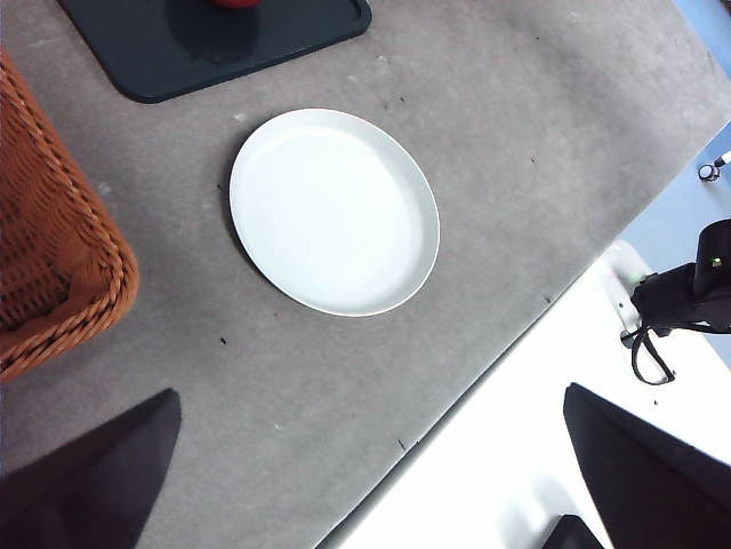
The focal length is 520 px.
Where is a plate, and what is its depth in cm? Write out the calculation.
Pixel: (334, 206)
Edge pixels: (254, 132), (415, 293)
Size in pixels = sqrt((415 - 254)^2 + (293 - 132)^2) = 228 px
Actual size: about 18.9 cm
Distance = focal length * actual size / size in pixels = 520 * 18.9 / 228 = 43.1 cm
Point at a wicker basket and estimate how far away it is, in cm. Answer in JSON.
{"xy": [70, 280], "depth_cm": 33.7}
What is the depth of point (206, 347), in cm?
36.9
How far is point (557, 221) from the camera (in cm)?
56.7
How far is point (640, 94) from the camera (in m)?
0.718
